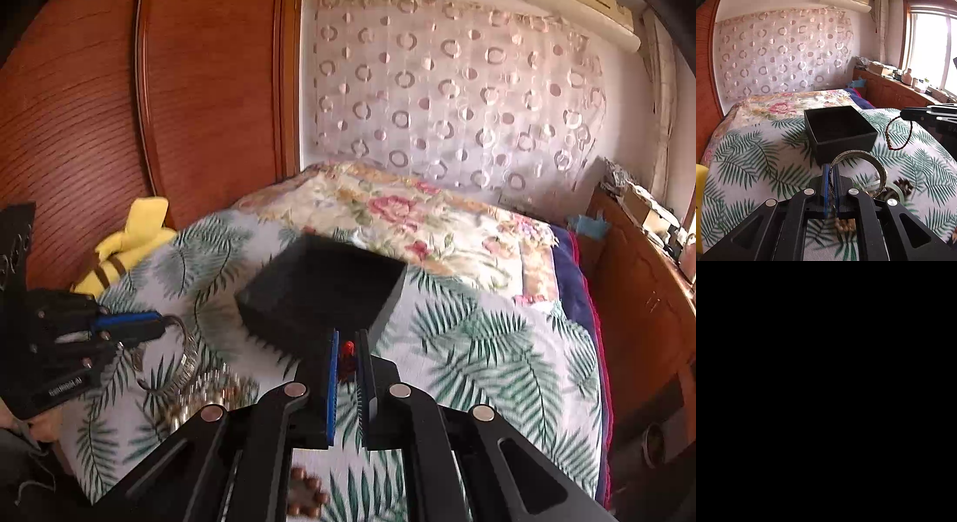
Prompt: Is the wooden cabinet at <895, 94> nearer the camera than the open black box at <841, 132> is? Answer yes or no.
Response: No

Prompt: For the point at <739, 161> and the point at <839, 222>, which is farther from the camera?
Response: The point at <739, 161>

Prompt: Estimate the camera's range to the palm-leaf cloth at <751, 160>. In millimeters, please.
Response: 226 millimeters

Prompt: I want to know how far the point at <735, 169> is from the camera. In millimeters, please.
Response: 202 millimeters

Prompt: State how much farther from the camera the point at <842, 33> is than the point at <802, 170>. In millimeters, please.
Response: 1407 millimeters

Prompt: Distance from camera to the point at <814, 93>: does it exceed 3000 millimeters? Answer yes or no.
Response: No

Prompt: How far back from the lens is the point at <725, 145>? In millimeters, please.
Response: 252 millimeters

